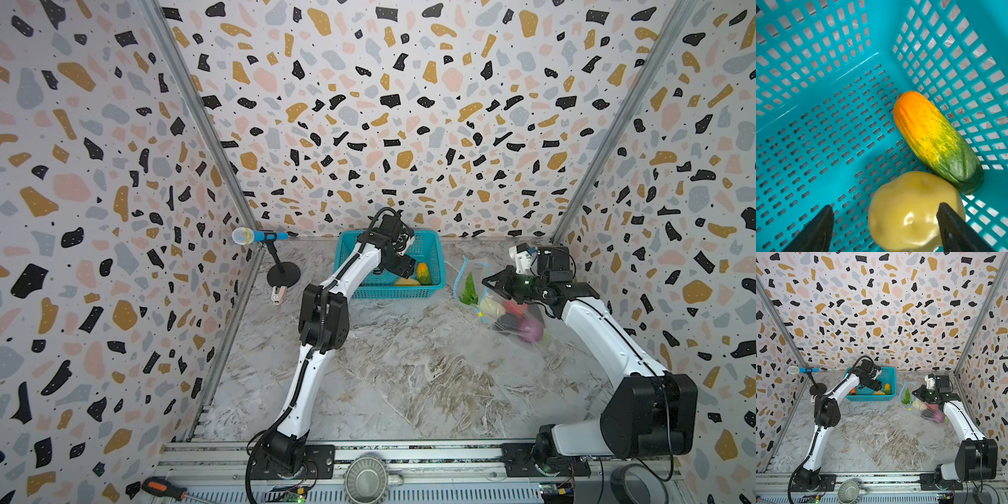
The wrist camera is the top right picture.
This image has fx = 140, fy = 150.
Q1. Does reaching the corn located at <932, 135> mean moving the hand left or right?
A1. right

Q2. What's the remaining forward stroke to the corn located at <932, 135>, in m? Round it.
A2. about 0.06 m

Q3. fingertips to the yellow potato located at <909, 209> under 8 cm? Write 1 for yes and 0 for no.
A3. 1

